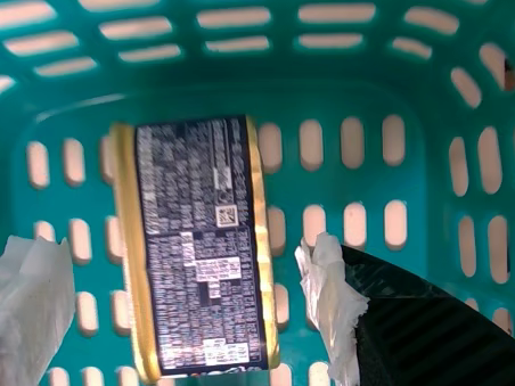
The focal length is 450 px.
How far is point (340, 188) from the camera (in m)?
0.20
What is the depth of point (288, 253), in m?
0.20
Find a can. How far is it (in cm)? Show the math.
Location: (201, 246)
Edge pixels: (181, 121), (209, 373)
Size in the image = sqrt((209 - 181)**2 + (373 - 121)**2) = 254 px
Real size ~ 8.8 cm
Depth = focal length * real size / size in the image = 450 * 8.8 / 254 = 15.6 cm
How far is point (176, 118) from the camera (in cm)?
20.1
